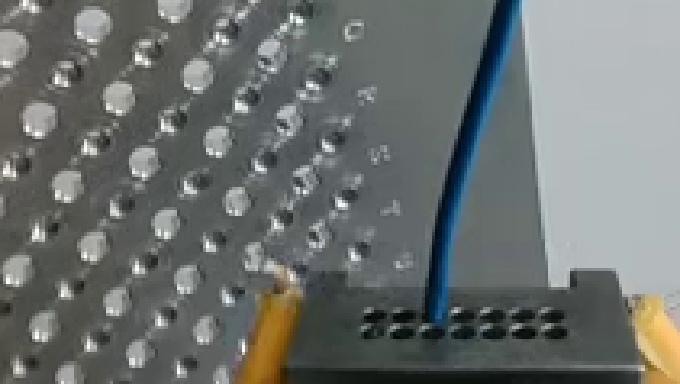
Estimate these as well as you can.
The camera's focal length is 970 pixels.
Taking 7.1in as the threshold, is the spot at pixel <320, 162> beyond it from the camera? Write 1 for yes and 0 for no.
1
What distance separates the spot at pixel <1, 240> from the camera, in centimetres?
About 26.6cm.
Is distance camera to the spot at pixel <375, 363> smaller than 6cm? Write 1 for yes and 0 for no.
0
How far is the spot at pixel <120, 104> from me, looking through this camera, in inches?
About 10.1in.
